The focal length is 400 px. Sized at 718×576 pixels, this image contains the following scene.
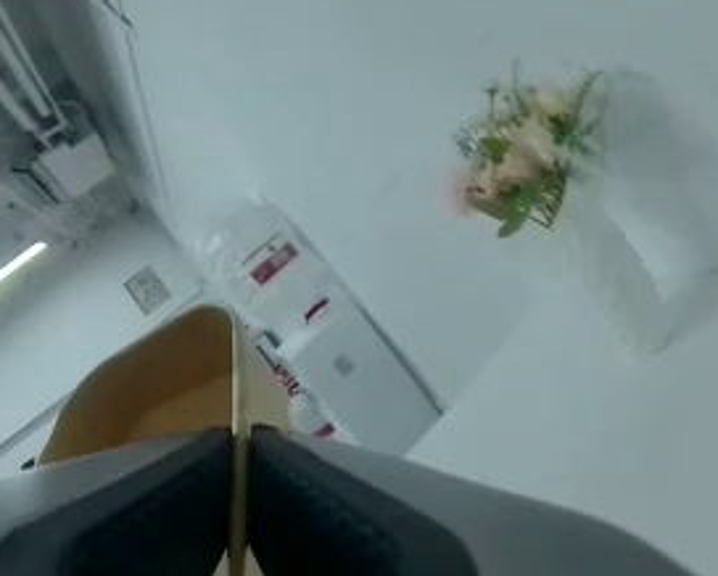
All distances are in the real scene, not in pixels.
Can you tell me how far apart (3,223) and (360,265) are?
173.55 inches

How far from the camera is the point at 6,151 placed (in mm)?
2263

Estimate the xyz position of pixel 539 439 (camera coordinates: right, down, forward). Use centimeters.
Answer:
(21.2, 17.5, 45.4)

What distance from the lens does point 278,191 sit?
3.931 ft

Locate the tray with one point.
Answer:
(154, 402)

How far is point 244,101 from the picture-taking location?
36.79 inches

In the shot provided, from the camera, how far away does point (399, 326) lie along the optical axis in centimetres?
121.2

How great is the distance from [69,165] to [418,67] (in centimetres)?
327.1

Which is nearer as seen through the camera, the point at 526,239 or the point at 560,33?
the point at 560,33

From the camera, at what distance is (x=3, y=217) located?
10.225 feet

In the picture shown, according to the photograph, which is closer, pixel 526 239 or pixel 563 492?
pixel 563 492

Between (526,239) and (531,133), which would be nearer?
(531,133)

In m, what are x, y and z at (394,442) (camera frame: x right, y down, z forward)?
(0.129, 0.513, 1.330)

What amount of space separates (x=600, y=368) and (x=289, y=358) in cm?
93.9

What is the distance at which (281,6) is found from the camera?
583 mm

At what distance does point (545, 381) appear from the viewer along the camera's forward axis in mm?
531

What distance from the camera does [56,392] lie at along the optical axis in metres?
4.161

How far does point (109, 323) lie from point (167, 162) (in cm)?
346.1
